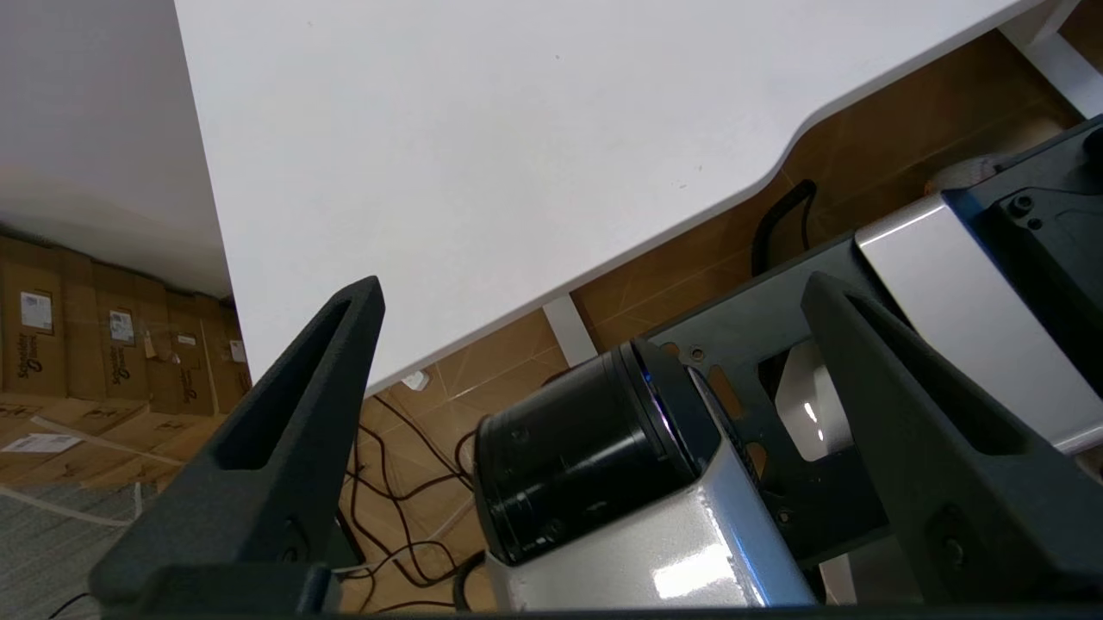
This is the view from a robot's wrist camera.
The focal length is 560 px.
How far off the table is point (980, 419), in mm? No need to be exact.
241 mm.
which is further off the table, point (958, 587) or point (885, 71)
Point (958, 587).
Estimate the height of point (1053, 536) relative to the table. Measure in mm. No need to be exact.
258 mm.
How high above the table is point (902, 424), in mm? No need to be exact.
236 mm.
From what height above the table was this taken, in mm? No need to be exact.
340 mm.
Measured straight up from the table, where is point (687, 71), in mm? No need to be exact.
0 mm.
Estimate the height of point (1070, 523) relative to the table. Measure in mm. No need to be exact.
256 mm.
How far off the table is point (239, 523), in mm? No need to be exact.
284 mm.
